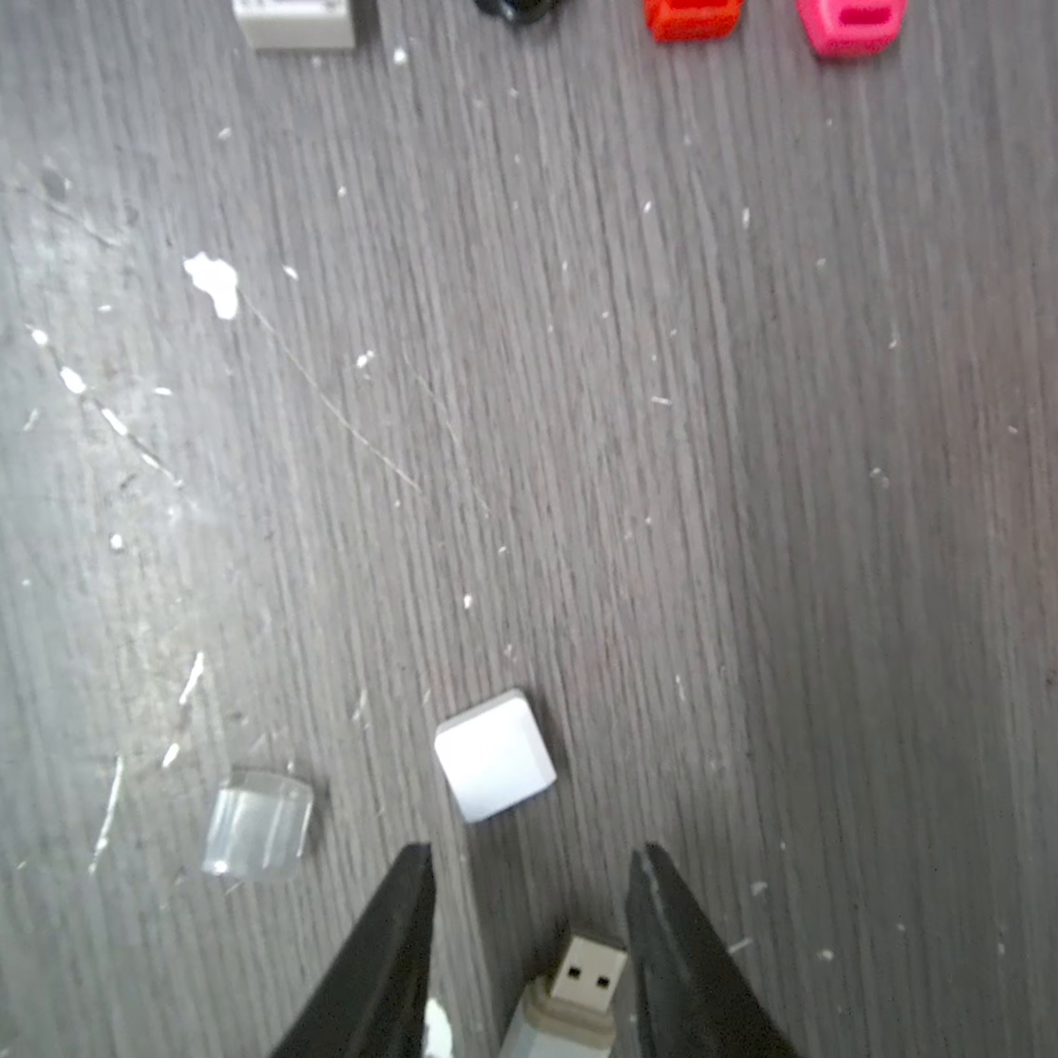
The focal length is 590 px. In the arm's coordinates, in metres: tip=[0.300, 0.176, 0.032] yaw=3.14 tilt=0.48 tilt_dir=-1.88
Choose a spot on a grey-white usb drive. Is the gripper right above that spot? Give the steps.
Grey-white usb drive: at (576, 995)
Spot straight below the gripper: (531, 817)
Offset right in the picture ≈ 0.009 m
Offset up in the picture ≈ -0.032 m
Picture right, in the arm's axes = (cos(yaw), sin(yaw)) = (cos(3.14), sin(3.14)) = (-1.000, 0.002)
Picture up, in the arm's axes = (-sin(yaw), cos(yaw)) = (-0.002, -1.000)
Move = offset right × picture right + offset up × picture up = 0.009 × (-1.000, 0.002) + (-0.032) × (-0.002, -1.000) = (-0.009, 0.032) m
Target = tip + move = (0.300, 0.176) + (-0.009, 0.032) = (0.291, 0.208) m
Distance to move = √((-0.009)² + 0.032²) = 0.033 m
Lined up (within 0.02 m)? 0.033 ≥ 0.02, so no
